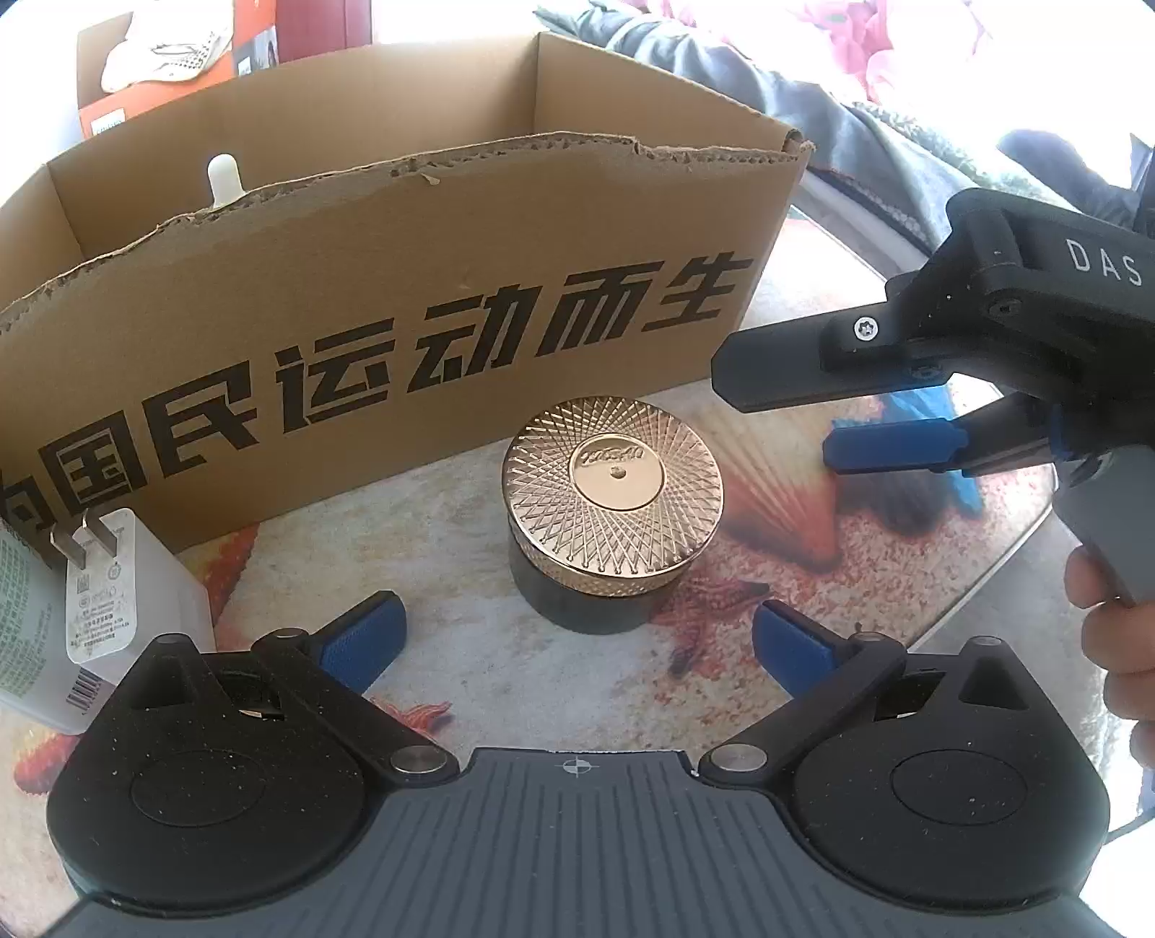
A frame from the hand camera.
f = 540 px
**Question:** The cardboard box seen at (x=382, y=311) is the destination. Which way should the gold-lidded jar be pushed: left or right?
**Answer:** left

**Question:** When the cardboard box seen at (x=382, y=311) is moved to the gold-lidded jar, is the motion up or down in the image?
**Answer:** down

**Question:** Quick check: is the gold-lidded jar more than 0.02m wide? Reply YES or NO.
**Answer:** YES

